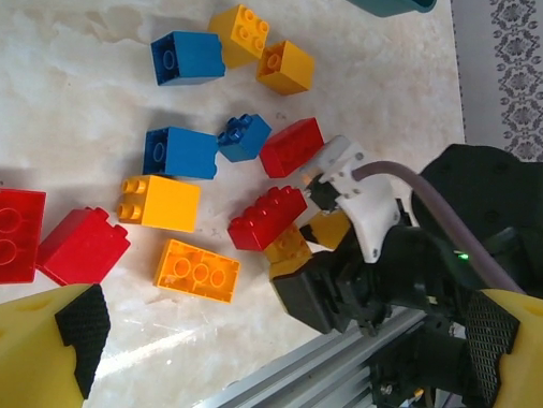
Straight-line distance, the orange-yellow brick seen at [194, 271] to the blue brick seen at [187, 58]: 14.7 centimeters.
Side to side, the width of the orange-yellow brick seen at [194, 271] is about 3.0 centimeters.
